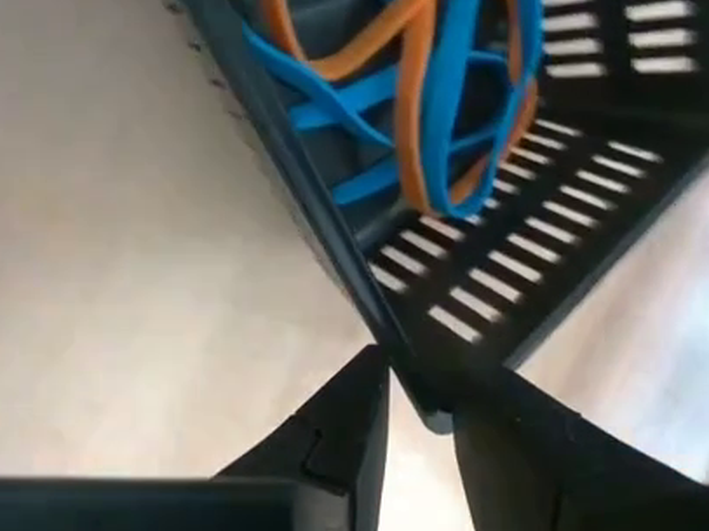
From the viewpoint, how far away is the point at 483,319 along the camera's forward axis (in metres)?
0.119

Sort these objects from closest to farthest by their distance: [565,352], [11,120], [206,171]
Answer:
[11,120] < [206,171] < [565,352]

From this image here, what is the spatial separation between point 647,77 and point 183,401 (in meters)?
0.142

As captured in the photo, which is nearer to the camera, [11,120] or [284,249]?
[11,120]

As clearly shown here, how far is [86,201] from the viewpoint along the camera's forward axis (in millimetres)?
120

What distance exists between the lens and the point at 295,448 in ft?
0.213

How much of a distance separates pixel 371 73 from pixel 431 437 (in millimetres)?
131

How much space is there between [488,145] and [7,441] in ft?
0.434

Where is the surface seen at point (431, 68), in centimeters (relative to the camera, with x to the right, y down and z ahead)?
(1.6, -4.2, 12.0)

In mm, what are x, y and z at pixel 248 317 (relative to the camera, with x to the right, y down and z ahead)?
(-27, 14, 148)

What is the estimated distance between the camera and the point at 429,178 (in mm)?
126

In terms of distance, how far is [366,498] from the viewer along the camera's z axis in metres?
0.075

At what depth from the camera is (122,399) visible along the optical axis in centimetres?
13.9

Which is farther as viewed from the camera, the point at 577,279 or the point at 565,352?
the point at 565,352

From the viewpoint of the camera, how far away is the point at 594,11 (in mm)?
135

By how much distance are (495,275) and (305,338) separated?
59mm

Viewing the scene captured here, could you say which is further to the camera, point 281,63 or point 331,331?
point 331,331

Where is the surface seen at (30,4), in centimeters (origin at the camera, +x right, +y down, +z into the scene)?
(-5.9, -4.7, 10.4)

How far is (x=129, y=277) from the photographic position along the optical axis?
13.0cm

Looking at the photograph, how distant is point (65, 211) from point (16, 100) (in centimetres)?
2.3

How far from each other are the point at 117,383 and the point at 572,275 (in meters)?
0.108

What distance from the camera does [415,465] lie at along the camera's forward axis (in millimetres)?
203

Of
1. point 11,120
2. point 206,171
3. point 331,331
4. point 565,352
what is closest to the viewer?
point 11,120
